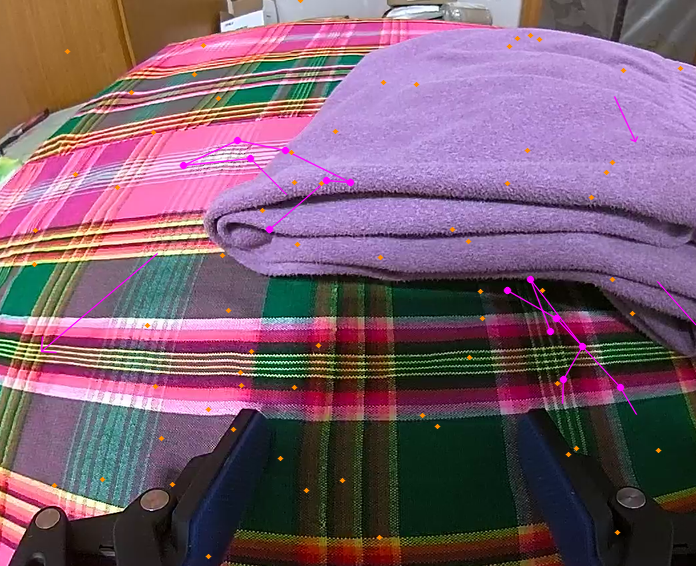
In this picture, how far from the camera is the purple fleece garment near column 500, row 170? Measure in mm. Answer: The depth is 110mm.
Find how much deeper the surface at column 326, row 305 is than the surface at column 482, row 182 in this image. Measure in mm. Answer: Approximately 46mm.
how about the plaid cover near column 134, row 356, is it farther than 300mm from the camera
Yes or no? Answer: no
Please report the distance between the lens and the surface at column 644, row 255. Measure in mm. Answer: The surface at column 644, row 255 sits about 102mm away.
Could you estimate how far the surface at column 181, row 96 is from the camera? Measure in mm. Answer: Depth: 322mm.
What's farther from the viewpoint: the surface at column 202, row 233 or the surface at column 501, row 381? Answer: I think the surface at column 202, row 233.
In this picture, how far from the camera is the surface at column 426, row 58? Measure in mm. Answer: It's roughly 200mm from the lens.
